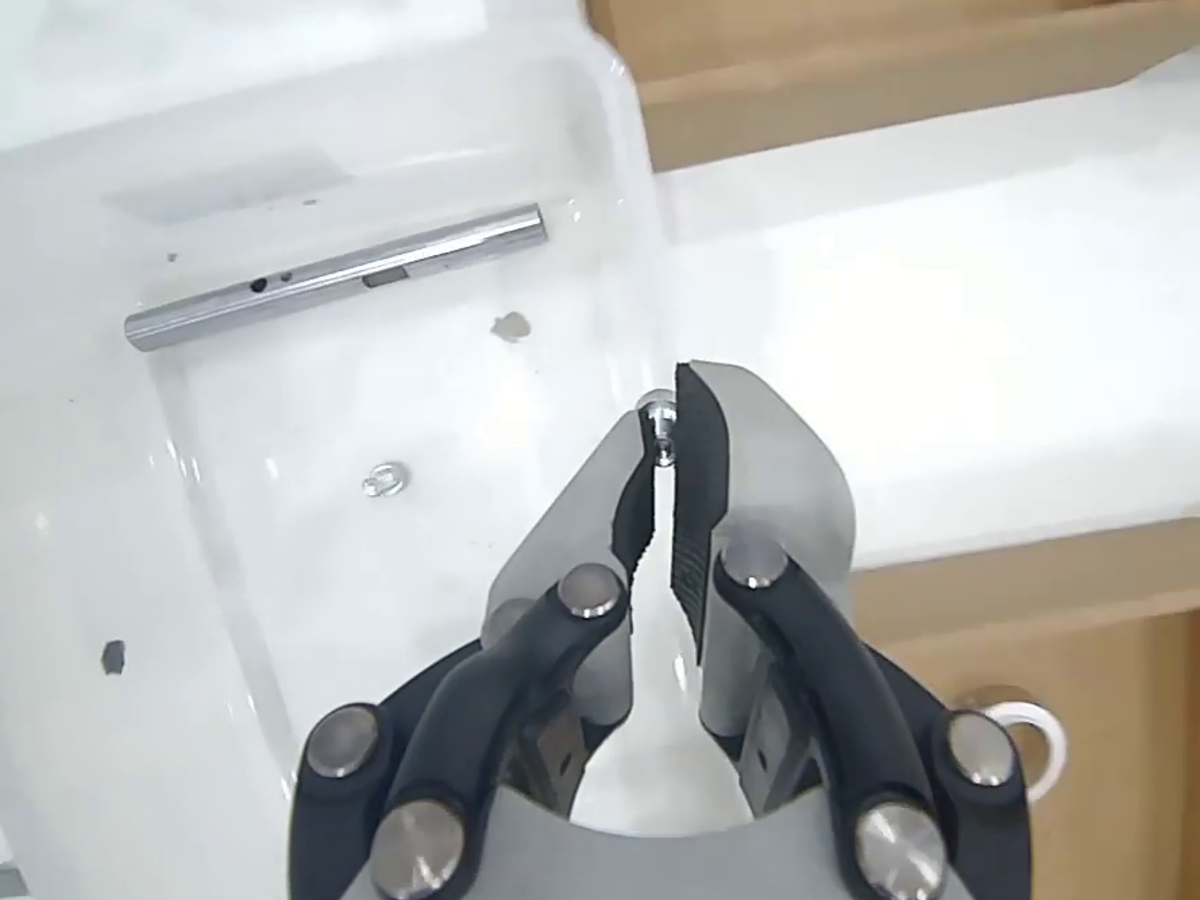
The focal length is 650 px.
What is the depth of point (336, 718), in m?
0.071
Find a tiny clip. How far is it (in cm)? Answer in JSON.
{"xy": [382, 479], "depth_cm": 24.7}
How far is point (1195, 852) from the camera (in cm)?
27.5
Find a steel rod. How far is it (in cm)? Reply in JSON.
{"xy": [331, 278], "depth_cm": 23.1}
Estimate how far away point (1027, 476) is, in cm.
27.3
